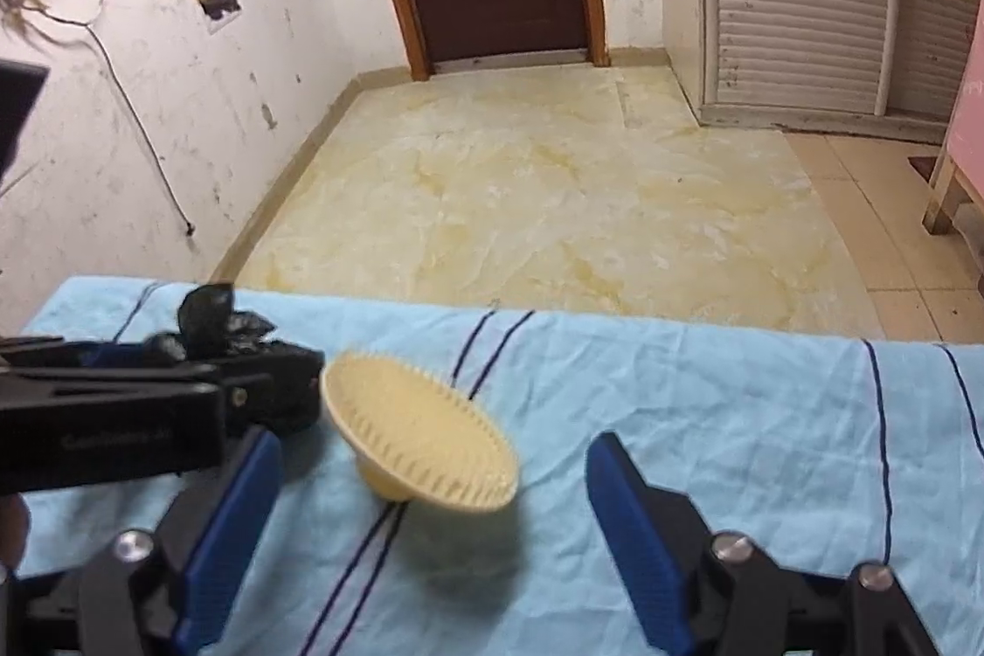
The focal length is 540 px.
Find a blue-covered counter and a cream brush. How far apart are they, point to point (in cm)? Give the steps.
Blue-covered counter: at (773, 459), depth ≈ 14.7 cm
Cream brush: at (424, 429), depth ≈ 16.4 cm
Gap across the image ≈ 11.6 cm
Depth gap = 16.4 - 14.7 = 1.7 cm
Straight-line distance = √(gap across the image² + depth gap²) = √(11.6² + 1.7²) = 11.7 cm
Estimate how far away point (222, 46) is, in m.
1.47
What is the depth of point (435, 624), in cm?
14.3
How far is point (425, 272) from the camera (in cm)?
141.9
